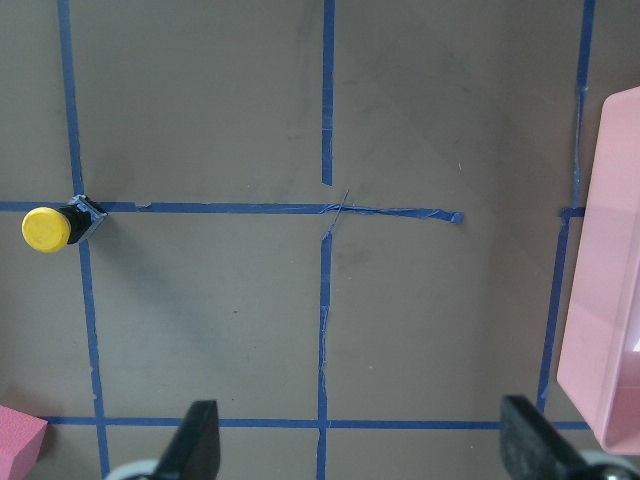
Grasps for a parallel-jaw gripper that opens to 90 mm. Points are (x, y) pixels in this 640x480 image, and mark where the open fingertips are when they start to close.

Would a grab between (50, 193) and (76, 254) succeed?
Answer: Yes

